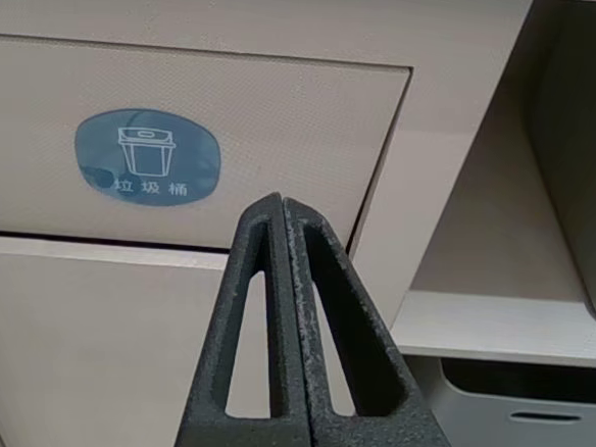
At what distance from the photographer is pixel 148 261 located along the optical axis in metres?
0.519

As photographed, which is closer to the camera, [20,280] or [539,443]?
[20,280]

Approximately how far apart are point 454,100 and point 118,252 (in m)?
0.277

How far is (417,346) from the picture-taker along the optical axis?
633mm

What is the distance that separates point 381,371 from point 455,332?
57.9cm

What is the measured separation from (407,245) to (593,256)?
0.918 feet

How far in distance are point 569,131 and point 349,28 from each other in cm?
47.2

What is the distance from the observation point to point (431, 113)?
0.412 metres

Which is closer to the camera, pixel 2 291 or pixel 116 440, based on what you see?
pixel 2 291

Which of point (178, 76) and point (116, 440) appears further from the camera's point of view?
point (116, 440)

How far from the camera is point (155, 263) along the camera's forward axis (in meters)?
0.519

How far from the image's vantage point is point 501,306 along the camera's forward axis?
26.75 inches

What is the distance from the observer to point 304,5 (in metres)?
0.353

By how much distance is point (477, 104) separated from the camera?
40.7cm

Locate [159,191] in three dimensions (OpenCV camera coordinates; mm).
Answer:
(-101, -23, 474)

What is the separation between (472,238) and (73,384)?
44.9cm

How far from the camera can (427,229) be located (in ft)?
1.608

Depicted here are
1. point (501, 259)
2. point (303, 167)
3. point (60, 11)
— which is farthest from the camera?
point (501, 259)

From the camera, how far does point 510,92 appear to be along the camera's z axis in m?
0.927

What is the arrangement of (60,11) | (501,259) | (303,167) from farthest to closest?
(501,259), (303,167), (60,11)

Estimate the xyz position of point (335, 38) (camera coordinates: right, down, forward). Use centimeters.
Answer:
(1.9, -10.1, 36.8)

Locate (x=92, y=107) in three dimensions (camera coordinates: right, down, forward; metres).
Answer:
(-0.129, -0.072, 0.405)

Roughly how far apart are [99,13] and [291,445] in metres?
0.325
